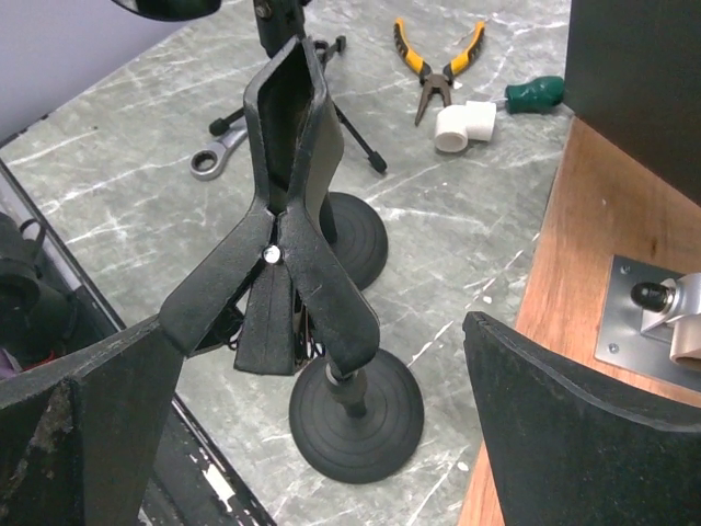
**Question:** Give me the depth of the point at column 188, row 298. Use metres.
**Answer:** 0.107 metres

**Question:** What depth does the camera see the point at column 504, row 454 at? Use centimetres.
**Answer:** 11.3 centimetres

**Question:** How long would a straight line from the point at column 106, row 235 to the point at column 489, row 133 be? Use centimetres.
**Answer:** 40.4 centimetres

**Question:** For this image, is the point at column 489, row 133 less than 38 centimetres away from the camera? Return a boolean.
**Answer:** false

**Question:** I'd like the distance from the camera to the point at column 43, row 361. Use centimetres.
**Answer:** 41.7 centimetres

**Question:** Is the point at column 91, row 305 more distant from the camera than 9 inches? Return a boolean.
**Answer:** true

